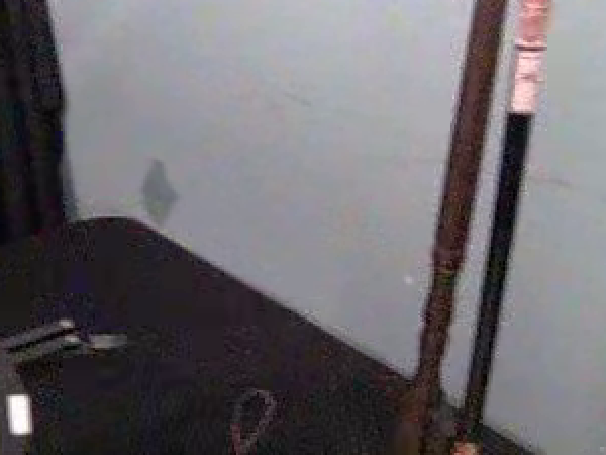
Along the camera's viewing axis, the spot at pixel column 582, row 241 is 18.5 inches out.
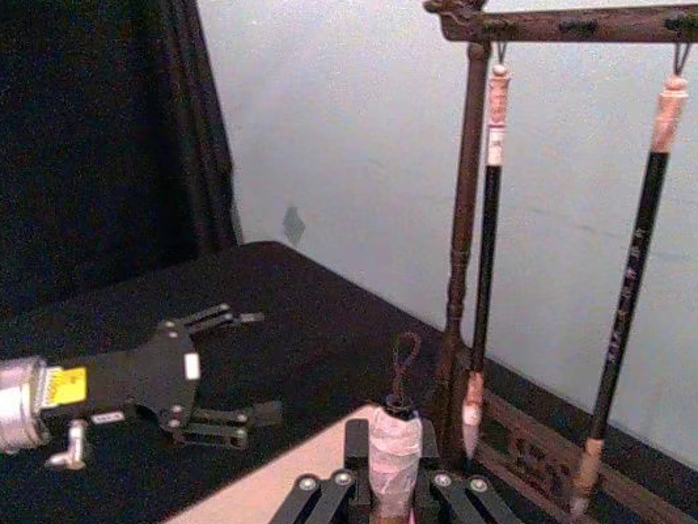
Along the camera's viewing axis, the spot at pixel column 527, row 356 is 20.7 inches out.
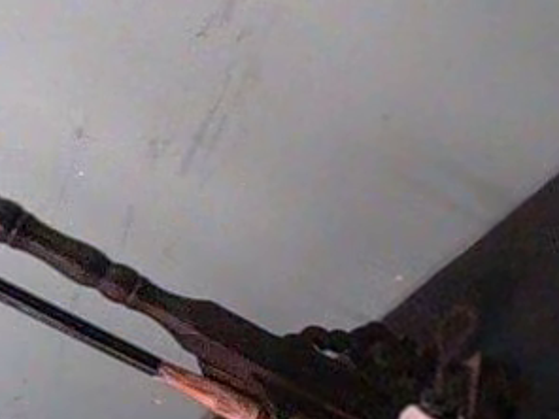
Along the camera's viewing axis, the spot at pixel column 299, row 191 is 16.9 inches out.
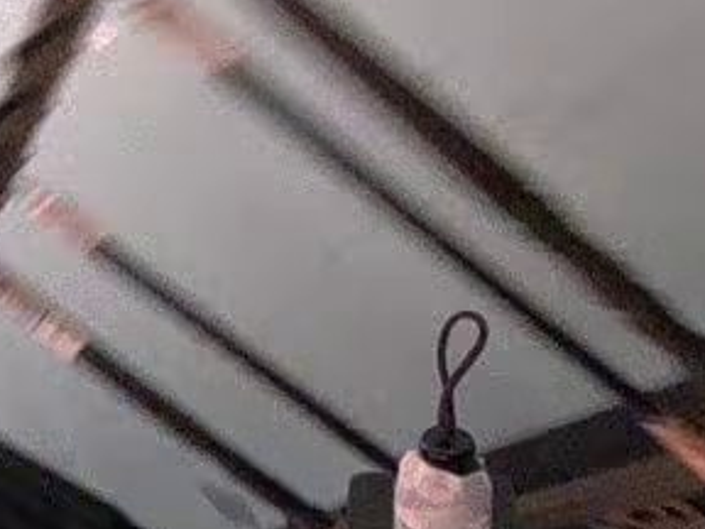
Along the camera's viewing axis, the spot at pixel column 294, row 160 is 20.9 inches out.
